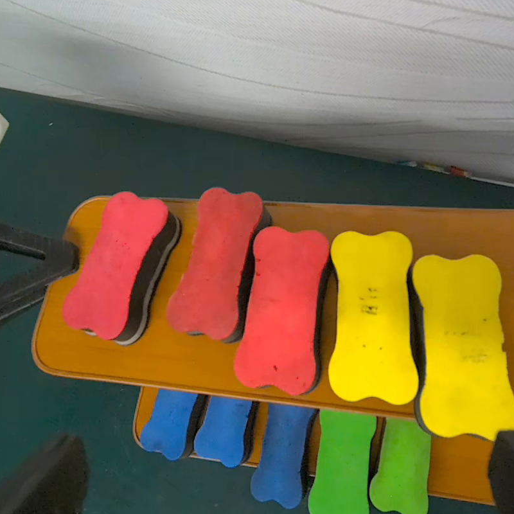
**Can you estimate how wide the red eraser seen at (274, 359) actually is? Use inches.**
1.3 inches

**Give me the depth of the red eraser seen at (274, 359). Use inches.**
7.5 inches

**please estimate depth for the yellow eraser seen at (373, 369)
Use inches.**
7.0 inches

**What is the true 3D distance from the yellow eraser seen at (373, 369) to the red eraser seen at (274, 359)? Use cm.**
4.2 centimetres

